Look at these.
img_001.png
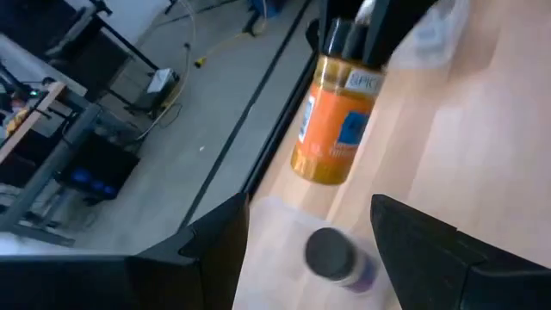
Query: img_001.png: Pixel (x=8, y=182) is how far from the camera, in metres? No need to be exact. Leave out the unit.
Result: 2.5
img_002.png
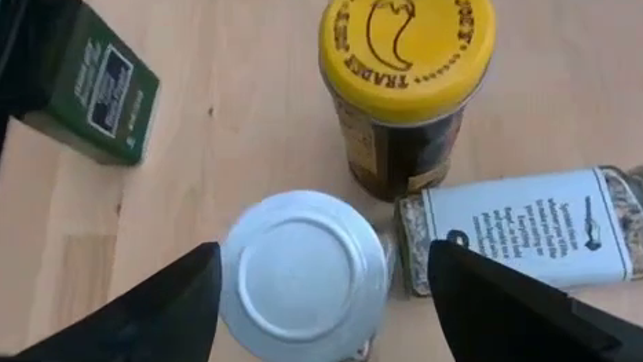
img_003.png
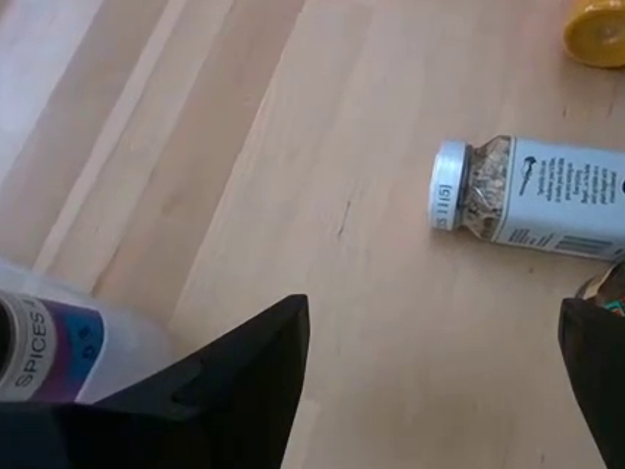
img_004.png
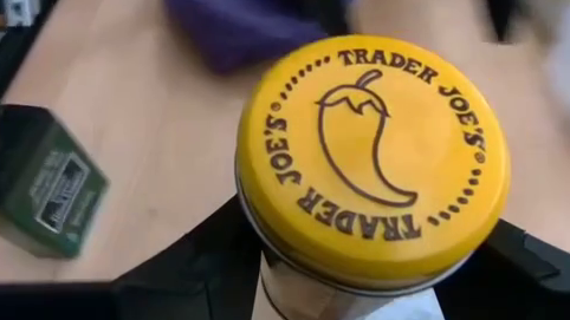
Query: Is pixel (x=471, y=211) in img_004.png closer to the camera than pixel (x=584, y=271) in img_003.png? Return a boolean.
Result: true
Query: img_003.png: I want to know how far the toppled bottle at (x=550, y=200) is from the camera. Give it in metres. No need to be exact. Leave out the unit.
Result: 0.2
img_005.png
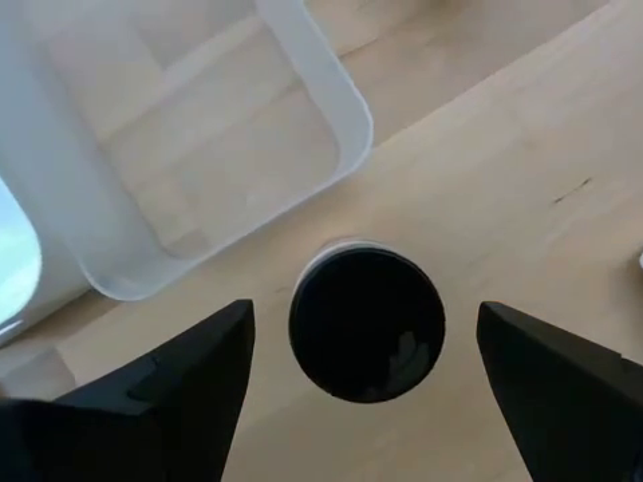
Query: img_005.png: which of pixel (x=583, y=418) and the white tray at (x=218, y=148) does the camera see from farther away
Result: white tray at (x=218, y=148)
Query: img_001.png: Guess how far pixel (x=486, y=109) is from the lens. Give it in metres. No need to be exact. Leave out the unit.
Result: 0.4
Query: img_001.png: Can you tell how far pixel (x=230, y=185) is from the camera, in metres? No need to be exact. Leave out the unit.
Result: 2.0
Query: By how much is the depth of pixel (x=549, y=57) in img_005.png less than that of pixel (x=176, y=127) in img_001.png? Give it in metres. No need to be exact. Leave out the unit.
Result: 2.7
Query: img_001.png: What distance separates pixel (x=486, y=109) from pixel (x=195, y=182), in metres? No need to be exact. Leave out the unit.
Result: 2.1
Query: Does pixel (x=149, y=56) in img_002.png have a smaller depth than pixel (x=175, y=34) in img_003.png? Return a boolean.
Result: true
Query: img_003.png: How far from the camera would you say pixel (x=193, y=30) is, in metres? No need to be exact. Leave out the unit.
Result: 0.3
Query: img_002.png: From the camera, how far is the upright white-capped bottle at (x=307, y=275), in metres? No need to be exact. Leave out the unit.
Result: 0.1
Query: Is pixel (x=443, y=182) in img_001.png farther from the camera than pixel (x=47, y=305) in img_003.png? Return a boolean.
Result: true
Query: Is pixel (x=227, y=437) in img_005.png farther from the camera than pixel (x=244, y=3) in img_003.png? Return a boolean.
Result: false
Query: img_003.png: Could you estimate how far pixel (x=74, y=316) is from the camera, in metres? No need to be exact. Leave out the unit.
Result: 0.2
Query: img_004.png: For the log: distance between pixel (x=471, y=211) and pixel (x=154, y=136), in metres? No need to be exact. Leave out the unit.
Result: 0.3
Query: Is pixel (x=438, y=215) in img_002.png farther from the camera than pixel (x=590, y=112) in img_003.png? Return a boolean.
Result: false
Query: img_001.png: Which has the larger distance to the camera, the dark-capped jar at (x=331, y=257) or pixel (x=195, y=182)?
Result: pixel (x=195, y=182)
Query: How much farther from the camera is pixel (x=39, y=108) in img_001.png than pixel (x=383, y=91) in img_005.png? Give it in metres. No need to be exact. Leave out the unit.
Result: 2.2
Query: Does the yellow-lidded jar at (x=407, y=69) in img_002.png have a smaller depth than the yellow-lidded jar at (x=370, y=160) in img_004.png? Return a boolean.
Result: false
